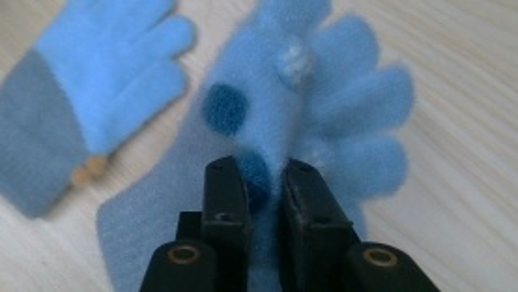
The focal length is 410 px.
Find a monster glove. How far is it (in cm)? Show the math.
Location: (96, 77)
Edge pixels: (30, 51), (135, 129)
Apparent size = sqrt((135 - 30)**2 + (129 - 51)**2) = 131 px
Physical size ~ 6.9 cm
Distance = focal length * physical size / apparent size = 410 * 6.9 / 131 = 21.6 cm
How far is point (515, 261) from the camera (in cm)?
18.8
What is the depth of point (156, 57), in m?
0.212
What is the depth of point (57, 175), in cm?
19.5
